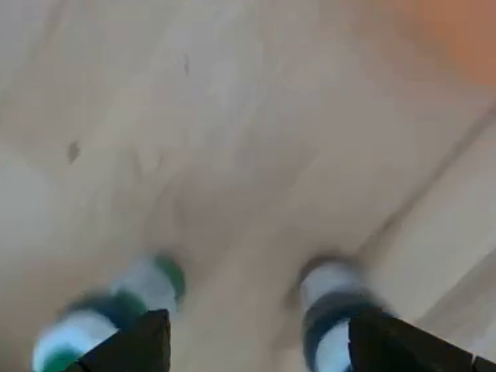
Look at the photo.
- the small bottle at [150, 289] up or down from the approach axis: down
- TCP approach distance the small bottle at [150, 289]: 7.9 cm
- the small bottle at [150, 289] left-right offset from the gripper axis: 4.0 cm left
